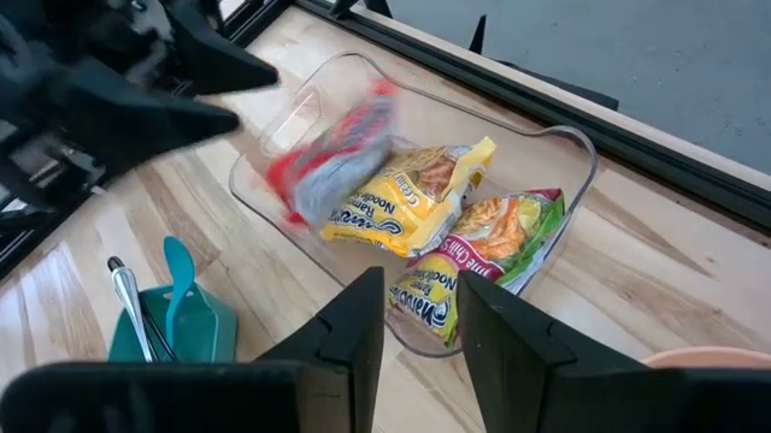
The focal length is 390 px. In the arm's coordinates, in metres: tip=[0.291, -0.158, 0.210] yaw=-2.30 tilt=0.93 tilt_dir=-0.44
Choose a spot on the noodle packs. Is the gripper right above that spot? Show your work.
Noodle packs: pixel (404, 197)
Going straight down, the gripper lands at: (503, 380)
Gap right in the picture ≈ -0.048 m
Gap up in the picture ≈ 0.120 m
Picture right, in the arm's axes = (cos(yaw), sin(yaw)) = (cos(-2.30), sin(-2.30)) = (-0.666, -0.746)
Picture up, in the arm's axes = (-sin(yaw), cos(yaw)) = (0.746, -0.666)
Move = gap right × picture right + gap up × picture up = -0.048 × (-0.666, -0.746) + 0.120 × (0.746, -0.666) = (0.121, -0.044) m
New position = tip + move = (0.291, -0.158) + (0.121, -0.044) = (0.412, -0.202) m
Distance to move = √(0.121² + (-0.044)²) = 0.129 m
Lined up (within 0.02 m)? 0.129 ≥ 0.02, so no
